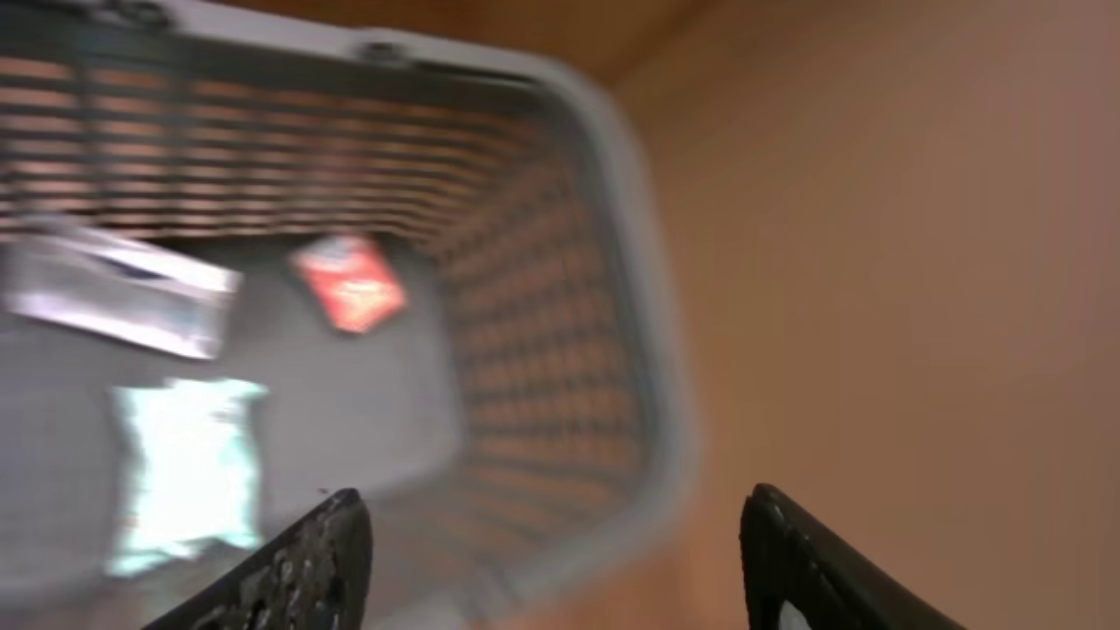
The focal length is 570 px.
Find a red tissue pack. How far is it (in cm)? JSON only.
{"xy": [340, 263], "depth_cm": 48.3}
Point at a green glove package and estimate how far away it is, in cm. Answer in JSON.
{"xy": [193, 469], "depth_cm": 40.5}
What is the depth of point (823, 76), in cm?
58.0
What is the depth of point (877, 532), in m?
0.580
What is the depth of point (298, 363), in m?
0.462
